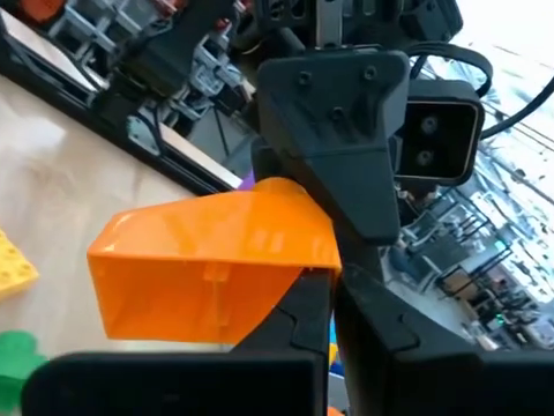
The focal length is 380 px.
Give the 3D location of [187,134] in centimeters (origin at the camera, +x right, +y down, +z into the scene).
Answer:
(-52.4, -43.1, 222.5)

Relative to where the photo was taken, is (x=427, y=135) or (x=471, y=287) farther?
(x=471, y=287)

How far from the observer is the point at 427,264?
12.628 feet

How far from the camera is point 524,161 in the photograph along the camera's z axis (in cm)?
408.2

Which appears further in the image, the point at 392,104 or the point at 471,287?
the point at 471,287

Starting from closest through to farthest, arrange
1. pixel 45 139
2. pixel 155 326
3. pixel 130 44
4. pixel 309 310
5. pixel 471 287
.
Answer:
pixel 309 310 < pixel 155 326 < pixel 45 139 < pixel 130 44 < pixel 471 287

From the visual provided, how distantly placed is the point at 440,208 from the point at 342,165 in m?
4.88

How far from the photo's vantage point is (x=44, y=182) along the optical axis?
0.39 meters

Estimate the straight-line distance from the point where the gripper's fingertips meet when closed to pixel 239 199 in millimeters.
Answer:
37

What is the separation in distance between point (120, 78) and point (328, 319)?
518 millimetres

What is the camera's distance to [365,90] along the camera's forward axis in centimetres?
13.9

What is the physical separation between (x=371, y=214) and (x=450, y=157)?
4.35 inches

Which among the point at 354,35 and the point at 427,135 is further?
the point at 427,135

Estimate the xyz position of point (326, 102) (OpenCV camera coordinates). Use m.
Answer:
(0.019, -0.040, 0.140)

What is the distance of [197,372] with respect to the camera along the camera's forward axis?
0.113ft

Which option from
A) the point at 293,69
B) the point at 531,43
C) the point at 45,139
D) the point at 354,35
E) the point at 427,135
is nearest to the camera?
the point at 293,69

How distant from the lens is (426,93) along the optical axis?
0.602 ft

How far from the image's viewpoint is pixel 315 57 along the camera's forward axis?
5.35 inches

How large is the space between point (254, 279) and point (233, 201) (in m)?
0.03

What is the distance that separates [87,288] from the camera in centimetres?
33.5

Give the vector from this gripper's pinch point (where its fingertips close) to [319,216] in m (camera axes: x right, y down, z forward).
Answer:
(-0.002, -0.016, 0.007)

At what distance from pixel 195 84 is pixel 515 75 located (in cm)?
354.3

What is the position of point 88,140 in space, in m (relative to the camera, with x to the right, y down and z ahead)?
(-0.247, -0.089, 0.499)

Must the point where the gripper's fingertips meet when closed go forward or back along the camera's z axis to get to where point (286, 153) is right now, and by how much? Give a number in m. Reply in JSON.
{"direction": "forward", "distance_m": 0.024}

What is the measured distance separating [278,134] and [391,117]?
4.4cm

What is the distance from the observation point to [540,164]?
3947 millimetres

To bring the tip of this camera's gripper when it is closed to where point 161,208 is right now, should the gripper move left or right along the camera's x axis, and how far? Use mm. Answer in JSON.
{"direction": "left", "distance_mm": 50}
